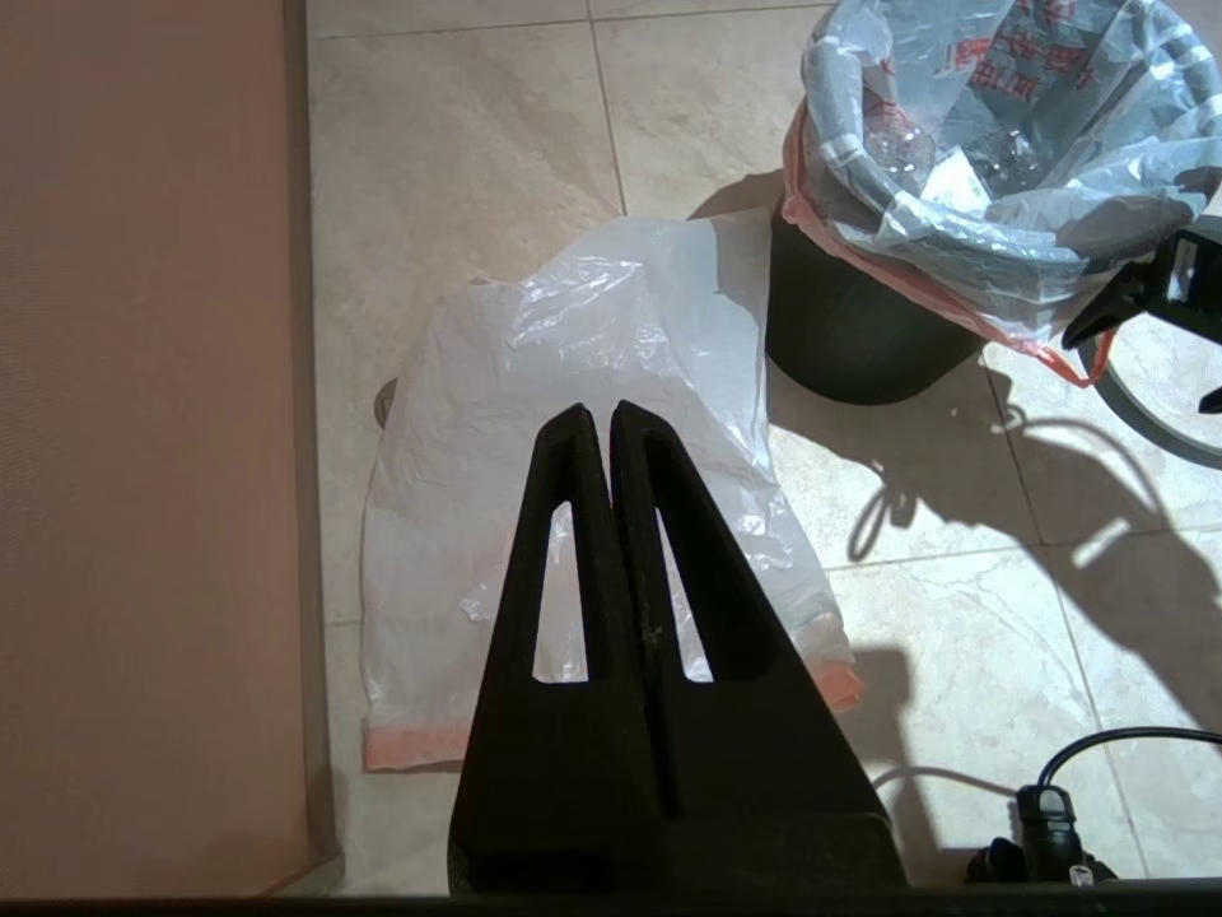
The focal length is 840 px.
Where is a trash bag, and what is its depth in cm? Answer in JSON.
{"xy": [1006, 150], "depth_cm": 61.5}
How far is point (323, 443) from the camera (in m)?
0.693
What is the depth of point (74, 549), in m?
0.306
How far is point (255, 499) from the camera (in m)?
0.514
